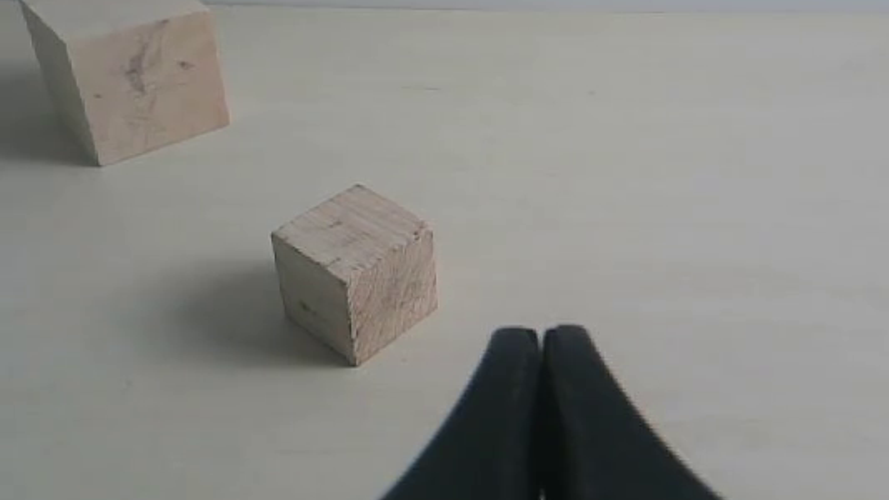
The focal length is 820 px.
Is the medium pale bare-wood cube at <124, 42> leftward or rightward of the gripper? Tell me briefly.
Left for the medium pale bare-wood cube at <124, 42>.
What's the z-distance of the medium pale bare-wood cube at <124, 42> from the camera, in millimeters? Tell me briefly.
452 mm, roughly.
